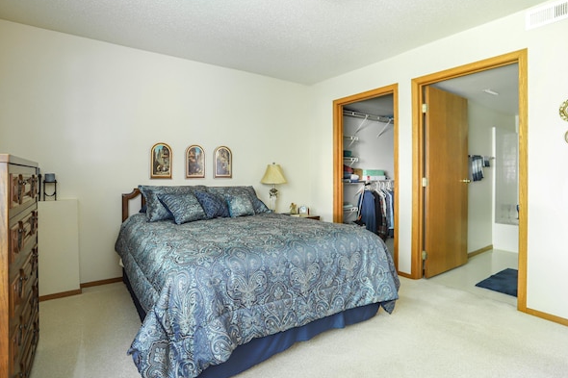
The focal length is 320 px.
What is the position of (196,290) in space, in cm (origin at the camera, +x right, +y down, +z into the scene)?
(-44, 51, 157)

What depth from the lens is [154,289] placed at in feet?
5.70

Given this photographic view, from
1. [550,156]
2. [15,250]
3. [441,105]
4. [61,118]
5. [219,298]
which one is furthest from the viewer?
[441,105]

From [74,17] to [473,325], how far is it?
4.13 metres

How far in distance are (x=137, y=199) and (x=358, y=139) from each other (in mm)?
3574

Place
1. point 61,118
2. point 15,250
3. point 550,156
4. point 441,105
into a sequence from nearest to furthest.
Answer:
1. point 15,250
2. point 550,156
3. point 61,118
4. point 441,105

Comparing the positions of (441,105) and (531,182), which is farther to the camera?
(441,105)

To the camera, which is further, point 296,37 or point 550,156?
point 296,37

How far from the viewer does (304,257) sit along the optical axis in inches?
79.2

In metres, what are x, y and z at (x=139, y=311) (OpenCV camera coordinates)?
(-1.05, 0.88, 2.26)

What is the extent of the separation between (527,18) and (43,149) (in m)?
4.39

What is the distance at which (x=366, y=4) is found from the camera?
256cm

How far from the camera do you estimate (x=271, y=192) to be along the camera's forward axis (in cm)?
435

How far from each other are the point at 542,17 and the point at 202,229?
3.17 m

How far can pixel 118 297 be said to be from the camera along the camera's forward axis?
2908mm

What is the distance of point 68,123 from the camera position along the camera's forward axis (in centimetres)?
306

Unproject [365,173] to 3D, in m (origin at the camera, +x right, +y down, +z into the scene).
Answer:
(1.35, -0.26, 5.30)

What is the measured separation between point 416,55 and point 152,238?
321 centimetres

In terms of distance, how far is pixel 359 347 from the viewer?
2063 mm

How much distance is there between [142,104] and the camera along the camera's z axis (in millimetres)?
3454

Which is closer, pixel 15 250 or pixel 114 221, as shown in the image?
pixel 15 250

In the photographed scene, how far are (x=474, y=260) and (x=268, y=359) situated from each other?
3720 mm

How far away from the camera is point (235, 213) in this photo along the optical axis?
330 centimetres
